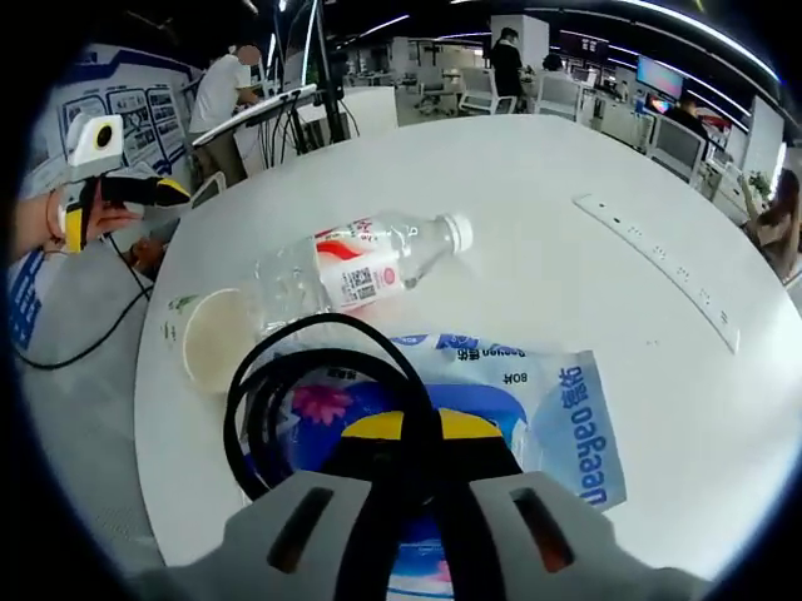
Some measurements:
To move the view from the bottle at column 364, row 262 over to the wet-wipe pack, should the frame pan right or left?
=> right
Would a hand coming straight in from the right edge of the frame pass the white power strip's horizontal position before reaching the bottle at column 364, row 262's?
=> yes
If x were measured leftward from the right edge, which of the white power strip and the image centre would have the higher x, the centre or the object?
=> the centre
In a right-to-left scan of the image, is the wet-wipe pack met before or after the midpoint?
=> before
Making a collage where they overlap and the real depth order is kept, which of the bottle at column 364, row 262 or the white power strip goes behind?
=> the white power strip
